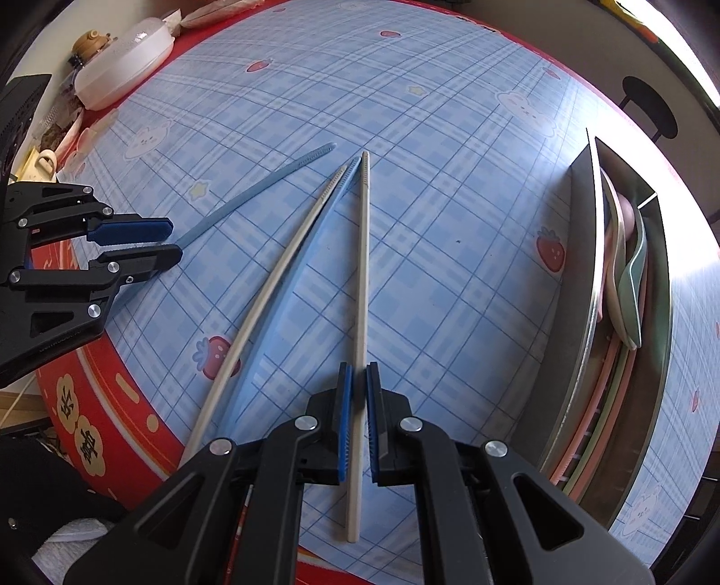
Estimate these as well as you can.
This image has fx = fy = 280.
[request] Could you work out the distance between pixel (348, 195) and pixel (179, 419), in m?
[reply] They're about 0.166 m apart.
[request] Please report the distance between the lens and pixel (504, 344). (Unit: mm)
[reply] It's 132 mm away.
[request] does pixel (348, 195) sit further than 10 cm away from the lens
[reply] Yes.
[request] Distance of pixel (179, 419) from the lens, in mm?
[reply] Looks like 126 mm.
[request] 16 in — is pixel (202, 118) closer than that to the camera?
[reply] Yes.
